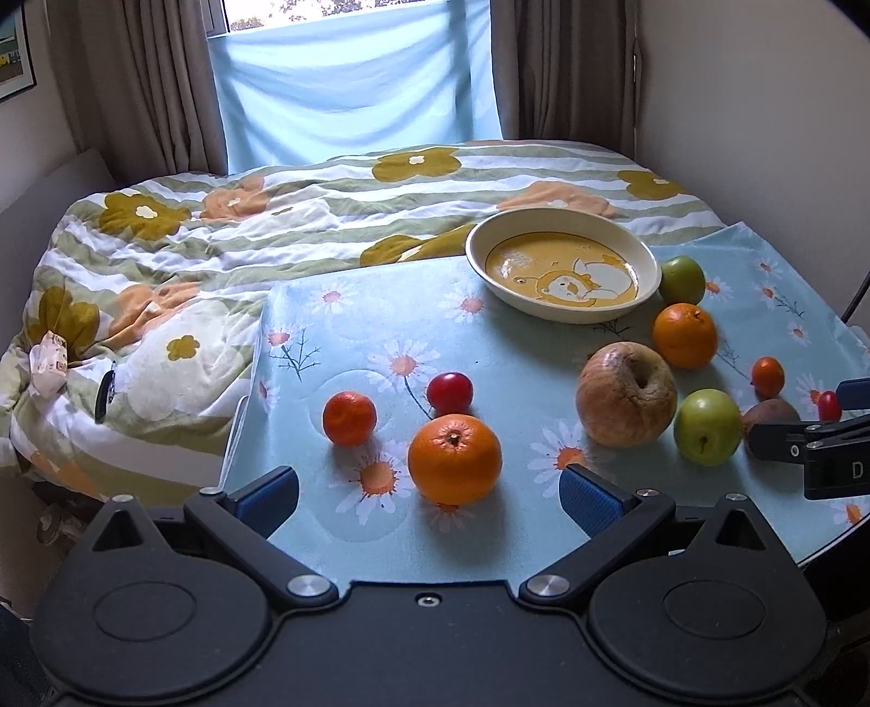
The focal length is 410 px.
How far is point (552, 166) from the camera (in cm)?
106.5
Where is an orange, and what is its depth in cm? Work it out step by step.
Pixel: (454, 455)
Edges: (408, 459), (501, 459)
Size in pixels = 501 - 408 = 93 px
True size ≈ 5.6 cm
Distance from the camera = focal length · true size / size in pixels = 410 · 5.6 / 93 = 24.7 cm
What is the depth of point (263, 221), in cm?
97.5
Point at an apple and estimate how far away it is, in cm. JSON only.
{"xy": [626, 389], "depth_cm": 22.7}
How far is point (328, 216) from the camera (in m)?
0.94
